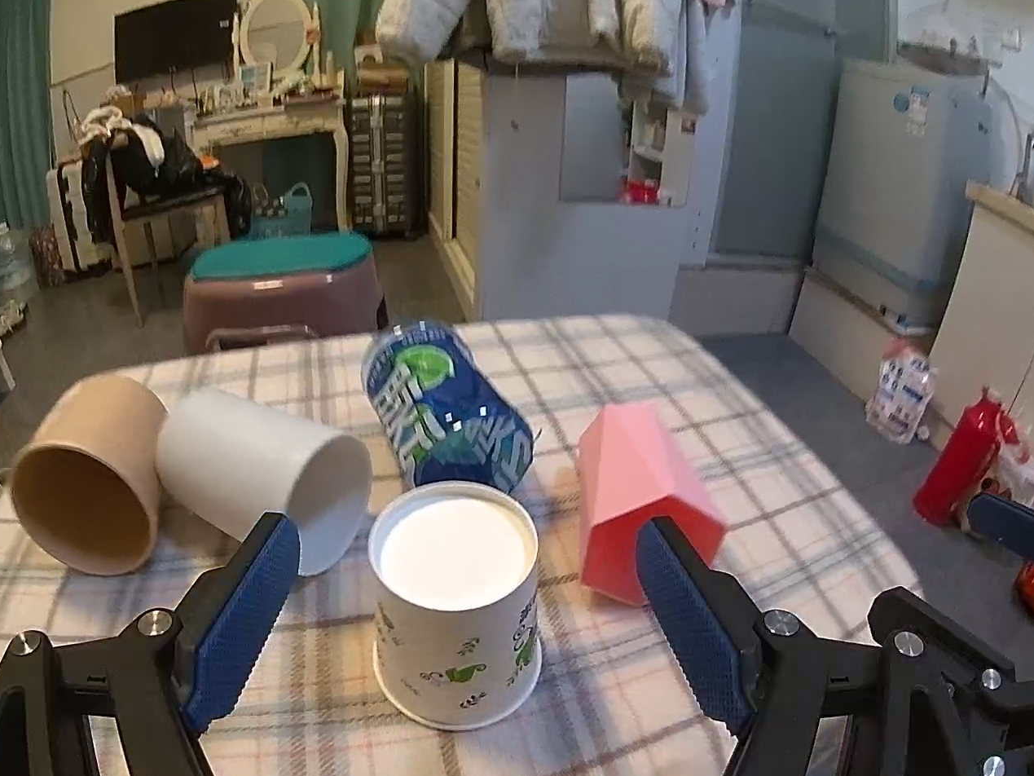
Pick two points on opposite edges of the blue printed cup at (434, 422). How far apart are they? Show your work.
True span ≈ 6.3 cm
Edge pixels: (393, 456), (488, 381)
Span in pixels = √((488 - 393)² + (456 - 381)²) = 121 px
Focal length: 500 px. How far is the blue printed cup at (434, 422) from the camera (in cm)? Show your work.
Distance = focal length · true span / span in pixels = 500 · 6.3 / 121 = 26.0 cm
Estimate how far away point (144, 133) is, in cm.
133.6
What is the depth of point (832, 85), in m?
1.122
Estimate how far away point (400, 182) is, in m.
2.205
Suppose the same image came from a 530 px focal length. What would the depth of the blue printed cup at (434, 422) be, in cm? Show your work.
Distance = focal length · true span / span in pixels = 530 · 6.3 / 121 = 27.6 cm
